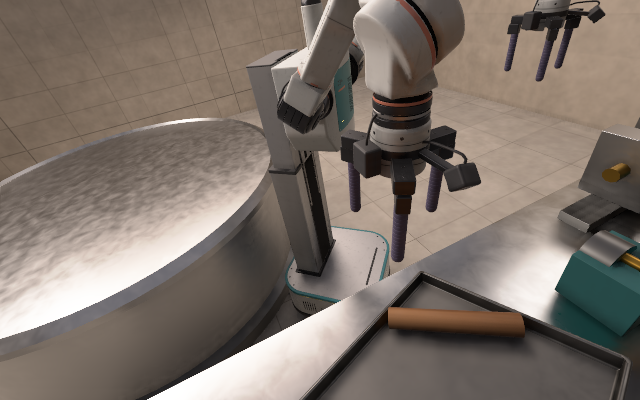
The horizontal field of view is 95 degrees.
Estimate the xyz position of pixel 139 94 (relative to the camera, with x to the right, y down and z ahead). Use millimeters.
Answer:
(-2403, -1404, 3945)

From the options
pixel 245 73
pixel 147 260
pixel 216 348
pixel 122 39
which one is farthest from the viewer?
pixel 245 73

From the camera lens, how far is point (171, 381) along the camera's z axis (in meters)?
1.35

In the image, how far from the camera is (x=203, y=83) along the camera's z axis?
4197 mm

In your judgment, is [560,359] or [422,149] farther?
[560,359]

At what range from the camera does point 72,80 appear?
11.786 feet

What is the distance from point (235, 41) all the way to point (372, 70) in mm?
4501

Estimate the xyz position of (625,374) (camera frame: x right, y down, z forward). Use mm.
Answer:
(399, 228, 387)

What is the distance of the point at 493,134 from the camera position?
9.494 feet

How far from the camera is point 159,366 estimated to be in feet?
4.18

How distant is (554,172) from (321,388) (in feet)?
8.56

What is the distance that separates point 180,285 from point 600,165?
4.593 feet

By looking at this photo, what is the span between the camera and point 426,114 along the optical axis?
1.040 feet

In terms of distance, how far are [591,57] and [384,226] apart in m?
2.38

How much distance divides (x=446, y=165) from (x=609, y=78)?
10.826ft

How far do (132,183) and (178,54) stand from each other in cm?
296.4

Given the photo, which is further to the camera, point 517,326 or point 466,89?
point 466,89

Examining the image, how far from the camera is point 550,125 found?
2.87 m

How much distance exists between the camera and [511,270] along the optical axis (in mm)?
680

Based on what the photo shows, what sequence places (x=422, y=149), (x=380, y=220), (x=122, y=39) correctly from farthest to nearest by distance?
(x=122, y=39), (x=380, y=220), (x=422, y=149)

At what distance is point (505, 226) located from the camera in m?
0.79

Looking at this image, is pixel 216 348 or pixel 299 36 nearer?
pixel 216 348

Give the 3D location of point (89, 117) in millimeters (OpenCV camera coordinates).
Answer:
(-2987, -1069, 3840)
